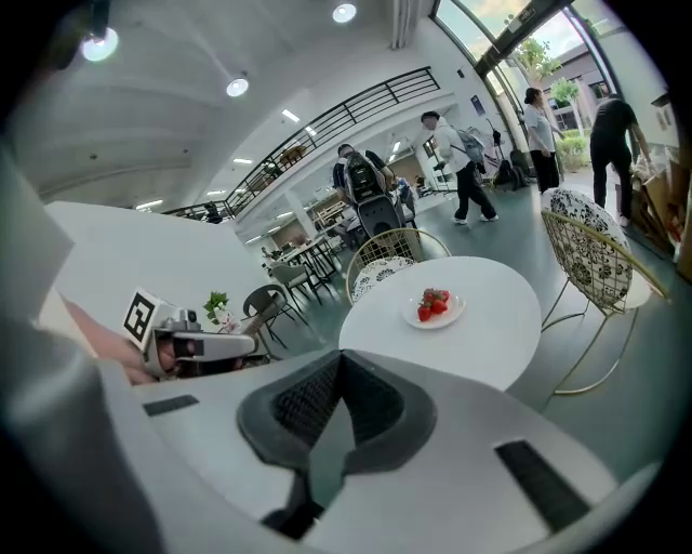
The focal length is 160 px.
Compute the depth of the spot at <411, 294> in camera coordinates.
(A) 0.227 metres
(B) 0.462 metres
B
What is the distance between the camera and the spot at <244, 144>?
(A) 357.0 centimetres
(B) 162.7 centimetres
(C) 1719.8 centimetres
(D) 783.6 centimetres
A
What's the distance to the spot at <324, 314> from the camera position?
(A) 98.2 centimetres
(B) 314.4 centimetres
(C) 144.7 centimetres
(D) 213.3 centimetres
D
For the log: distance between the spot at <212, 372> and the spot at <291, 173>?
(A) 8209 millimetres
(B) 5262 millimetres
B
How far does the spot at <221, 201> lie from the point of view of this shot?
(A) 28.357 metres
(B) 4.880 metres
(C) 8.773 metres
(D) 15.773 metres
B
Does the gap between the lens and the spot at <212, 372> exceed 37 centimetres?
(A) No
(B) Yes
A
